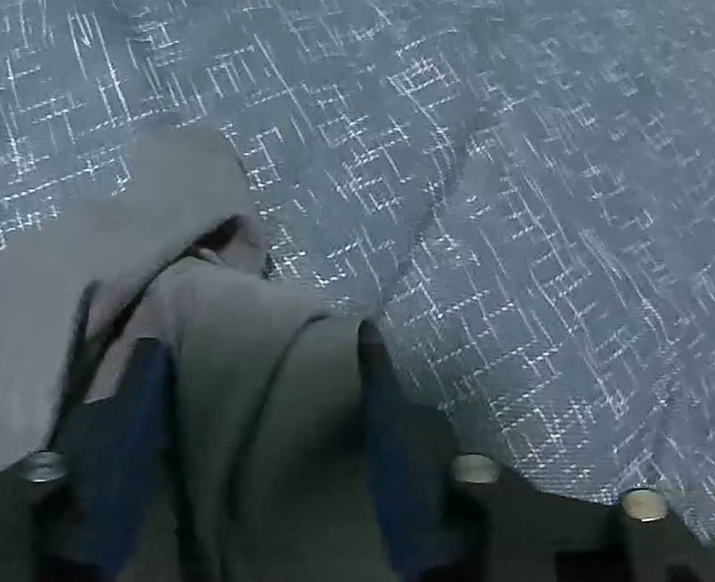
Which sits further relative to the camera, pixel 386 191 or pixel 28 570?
pixel 386 191

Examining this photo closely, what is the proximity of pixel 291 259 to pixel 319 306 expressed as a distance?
40 millimetres

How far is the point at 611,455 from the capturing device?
0.520 ft

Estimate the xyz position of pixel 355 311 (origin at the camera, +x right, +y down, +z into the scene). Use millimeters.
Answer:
(0, 5, 156)

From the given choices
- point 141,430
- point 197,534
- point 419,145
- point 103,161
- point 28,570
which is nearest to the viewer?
point 28,570

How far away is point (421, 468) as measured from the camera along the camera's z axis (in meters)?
0.085

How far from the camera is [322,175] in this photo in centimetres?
17.0

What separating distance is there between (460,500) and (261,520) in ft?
0.165

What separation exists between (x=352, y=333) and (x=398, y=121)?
9.3 cm

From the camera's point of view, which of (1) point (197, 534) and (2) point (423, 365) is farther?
(2) point (423, 365)

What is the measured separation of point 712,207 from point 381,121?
0.481 ft

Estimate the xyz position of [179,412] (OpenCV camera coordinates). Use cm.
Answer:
(-3.4, 2.5, 11.2)

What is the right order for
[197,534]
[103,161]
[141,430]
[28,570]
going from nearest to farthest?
[28,570] < [141,430] < [197,534] < [103,161]

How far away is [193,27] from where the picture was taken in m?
0.183

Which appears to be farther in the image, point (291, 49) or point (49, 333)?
point (291, 49)

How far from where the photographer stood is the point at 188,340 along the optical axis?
4.56 inches

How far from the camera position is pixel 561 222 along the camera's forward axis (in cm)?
18.7

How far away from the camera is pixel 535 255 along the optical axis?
0.179 m

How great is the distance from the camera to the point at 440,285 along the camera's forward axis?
167 mm

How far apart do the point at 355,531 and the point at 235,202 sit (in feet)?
0.261

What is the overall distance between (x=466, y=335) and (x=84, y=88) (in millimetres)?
138

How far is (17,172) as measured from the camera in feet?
0.480

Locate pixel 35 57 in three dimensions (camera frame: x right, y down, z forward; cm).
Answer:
(-10.6, -7.6, 16.3)
